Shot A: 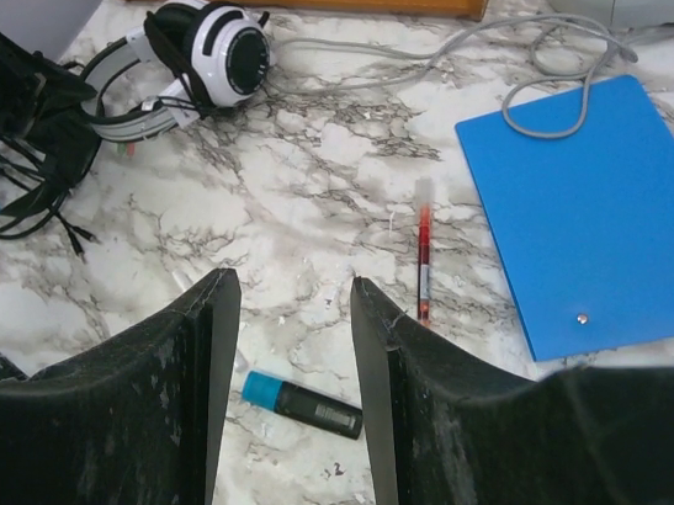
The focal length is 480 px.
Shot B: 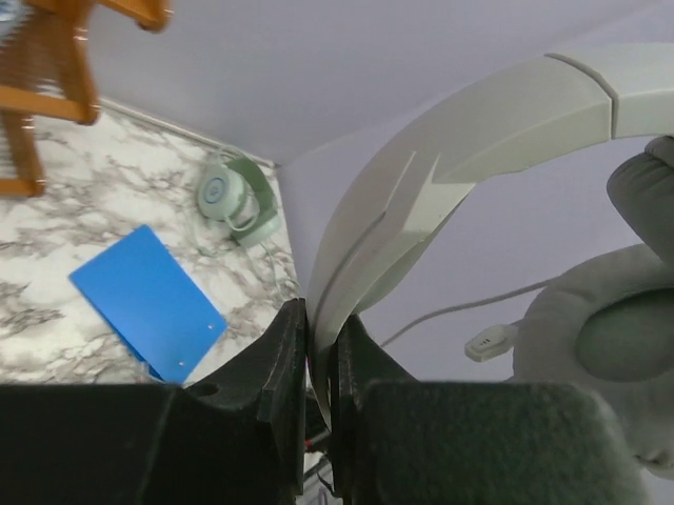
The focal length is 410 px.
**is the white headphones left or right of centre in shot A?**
left

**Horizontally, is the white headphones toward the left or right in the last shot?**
right

